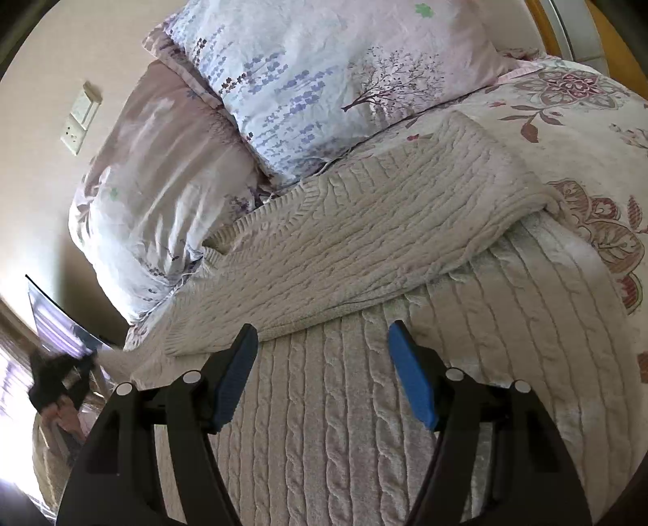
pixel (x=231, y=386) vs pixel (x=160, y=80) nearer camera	Pixel (x=231, y=386)
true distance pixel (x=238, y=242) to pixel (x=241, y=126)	16.4cm
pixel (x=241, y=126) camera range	29.5cm
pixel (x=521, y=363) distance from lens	7.7cm
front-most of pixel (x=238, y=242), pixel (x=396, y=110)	Pixel (x=396, y=110)
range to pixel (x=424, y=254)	13.3cm
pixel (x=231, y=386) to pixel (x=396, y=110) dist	32.4cm
